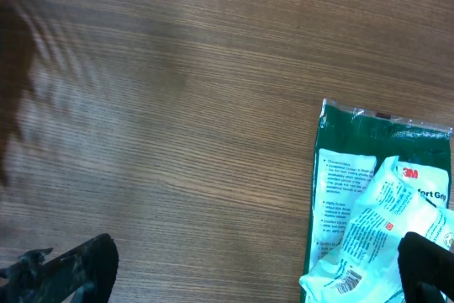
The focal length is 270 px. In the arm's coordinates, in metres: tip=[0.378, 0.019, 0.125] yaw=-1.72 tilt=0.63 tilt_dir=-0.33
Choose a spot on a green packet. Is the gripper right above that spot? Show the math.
Green packet: at (364, 135)
Where the gripper would land: (237, 219)
Gap right in the picture ~ 0.114 m
Gap up in the picture ~ 0.075 m
Picture right, in the arm's axes = (cos(yaw), sin(yaw)) = (cos(-1.72), sin(-1.72)) = (-0.149, -0.989)
Picture up, in the arm's axes = (-sin(yaw), cos(yaw)) = (0.989, -0.149)
Move = gap right * picture right + gap up * picture up = 0.114 * (-0.149, -0.989) + 0.075 * (0.989, -0.149) = (0.057, -0.124) m
Goal = tip + move = (0.378, 0.019) + (0.057, -0.124) = (0.435, -0.105) m
Distance to move = sqrt(0.057**2 + (-0.124)**2) = 0.136 m
Lined up (within 0.02 m)? 0.136 >= 0.02, so no
